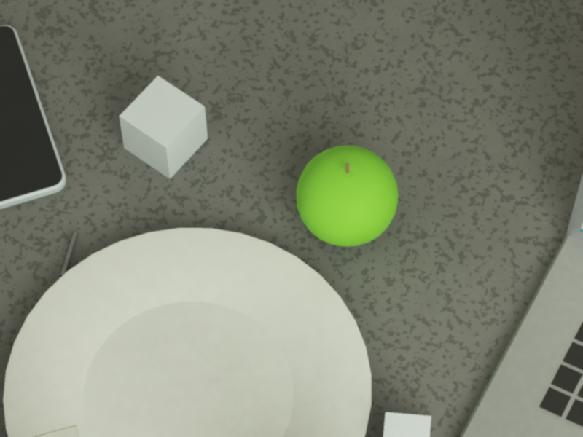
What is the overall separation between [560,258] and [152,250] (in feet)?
0.925

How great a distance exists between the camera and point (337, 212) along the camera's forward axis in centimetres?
148.6

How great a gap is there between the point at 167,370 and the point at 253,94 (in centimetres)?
23.1

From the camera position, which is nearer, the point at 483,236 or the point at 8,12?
the point at 483,236

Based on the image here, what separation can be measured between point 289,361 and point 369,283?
8.3 cm

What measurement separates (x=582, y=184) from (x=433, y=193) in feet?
0.397

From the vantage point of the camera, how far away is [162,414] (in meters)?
1.469

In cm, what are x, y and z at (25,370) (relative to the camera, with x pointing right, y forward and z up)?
(-17.9, 147.6, -10.2)

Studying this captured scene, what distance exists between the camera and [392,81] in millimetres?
1602

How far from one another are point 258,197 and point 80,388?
19.2cm

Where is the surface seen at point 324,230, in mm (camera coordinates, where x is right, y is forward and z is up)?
(23, 1497, -8)

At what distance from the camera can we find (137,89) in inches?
63.08

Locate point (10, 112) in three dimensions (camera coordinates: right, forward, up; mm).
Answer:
(-203, 1584, 77)

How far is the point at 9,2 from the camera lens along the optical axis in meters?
1.643

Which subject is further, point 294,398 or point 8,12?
point 8,12

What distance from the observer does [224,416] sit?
1.467 metres

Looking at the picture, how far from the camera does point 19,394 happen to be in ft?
4.813

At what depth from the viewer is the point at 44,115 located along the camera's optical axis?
1.584 metres

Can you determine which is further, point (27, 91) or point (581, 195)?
point (27, 91)

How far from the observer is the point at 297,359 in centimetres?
148.5

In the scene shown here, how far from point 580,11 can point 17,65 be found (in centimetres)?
41.8
